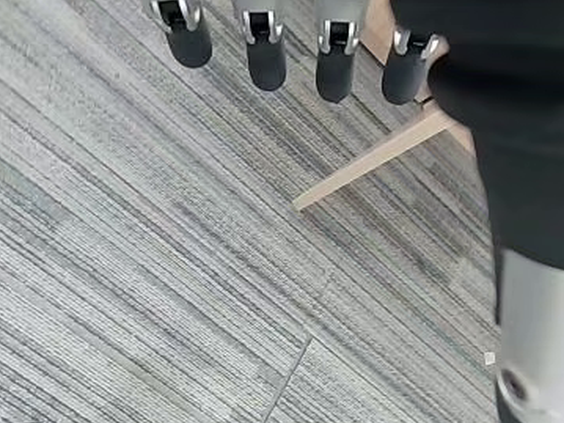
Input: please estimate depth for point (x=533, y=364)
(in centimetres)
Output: Approx. 7.7 centimetres
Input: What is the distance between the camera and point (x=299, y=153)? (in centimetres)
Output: Approx. 79.2 centimetres
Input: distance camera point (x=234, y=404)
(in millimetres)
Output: Approx. 641 millimetres
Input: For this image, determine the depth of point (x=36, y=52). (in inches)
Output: Approx. 25.5 inches
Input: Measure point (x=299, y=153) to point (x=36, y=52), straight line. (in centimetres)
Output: Approx. 38.6 centimetres
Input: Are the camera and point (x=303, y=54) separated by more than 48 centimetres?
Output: Yes
